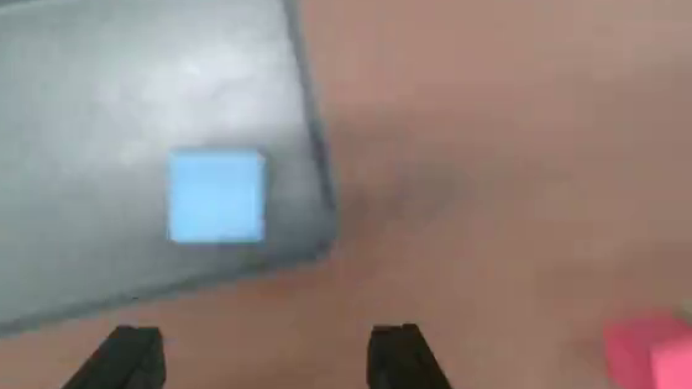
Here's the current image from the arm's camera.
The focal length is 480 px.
Horizontal centring requires the gray tray at (62, 69) to move toward the right.
To reach the pinkish-red cube at (648, 359), the light-blue foam cube at (218, 198) would have to move horizontally in the image, toward the right.
In image terms, the vertical direction the pinkish-red cube at (648, 359) must move to reach the light-blue foam cube at (218, 198) is up.
the on-screen vertical direction for getting the gray tray at (62, 69) to the pinkish-red cube at (648, 359) is down
